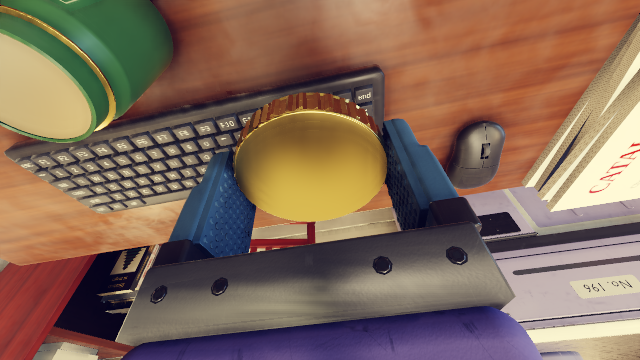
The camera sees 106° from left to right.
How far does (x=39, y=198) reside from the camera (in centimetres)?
36.4

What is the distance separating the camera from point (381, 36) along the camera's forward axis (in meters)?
0.230

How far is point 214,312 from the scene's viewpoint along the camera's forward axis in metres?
0.060

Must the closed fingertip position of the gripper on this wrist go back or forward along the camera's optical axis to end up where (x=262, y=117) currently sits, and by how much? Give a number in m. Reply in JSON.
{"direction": "back", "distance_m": 0.032}

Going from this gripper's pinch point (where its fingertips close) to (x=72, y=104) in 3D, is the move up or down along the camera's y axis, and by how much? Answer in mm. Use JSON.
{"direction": "up", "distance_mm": 35}

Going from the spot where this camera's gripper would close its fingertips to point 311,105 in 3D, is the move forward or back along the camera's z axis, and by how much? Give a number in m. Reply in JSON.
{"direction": "back", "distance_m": 0.033}

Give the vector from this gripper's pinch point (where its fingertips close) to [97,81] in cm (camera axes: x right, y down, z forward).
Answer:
(-12.8, -5.0, 1.3)

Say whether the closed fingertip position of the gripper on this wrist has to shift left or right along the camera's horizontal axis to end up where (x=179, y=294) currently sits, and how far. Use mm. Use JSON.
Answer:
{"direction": "left", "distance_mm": 34}

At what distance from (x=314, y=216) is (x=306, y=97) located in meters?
0.070

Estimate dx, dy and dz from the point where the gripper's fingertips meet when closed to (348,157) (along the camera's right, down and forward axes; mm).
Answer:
(17, -2, -19)

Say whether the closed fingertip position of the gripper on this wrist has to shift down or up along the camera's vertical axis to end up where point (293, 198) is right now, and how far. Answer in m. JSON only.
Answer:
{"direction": "down", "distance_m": 0.019}

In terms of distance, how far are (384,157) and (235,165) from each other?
69 millimetres

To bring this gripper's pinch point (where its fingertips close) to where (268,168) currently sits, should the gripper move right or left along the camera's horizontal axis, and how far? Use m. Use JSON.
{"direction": "left", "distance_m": 0.020}

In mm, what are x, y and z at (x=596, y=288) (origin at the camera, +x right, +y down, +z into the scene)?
(401, 157, 352)

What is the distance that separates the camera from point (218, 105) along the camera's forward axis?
252mm

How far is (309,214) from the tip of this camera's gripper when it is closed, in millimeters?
31

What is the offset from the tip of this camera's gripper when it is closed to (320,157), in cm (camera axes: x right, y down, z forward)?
(0.4, -0.2, -2.0)

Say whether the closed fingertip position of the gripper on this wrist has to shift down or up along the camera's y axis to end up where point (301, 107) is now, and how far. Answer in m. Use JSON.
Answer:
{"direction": "up", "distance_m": 0.020}

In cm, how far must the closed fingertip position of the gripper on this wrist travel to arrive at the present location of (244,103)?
15.7

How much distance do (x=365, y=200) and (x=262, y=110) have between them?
0.072 meters
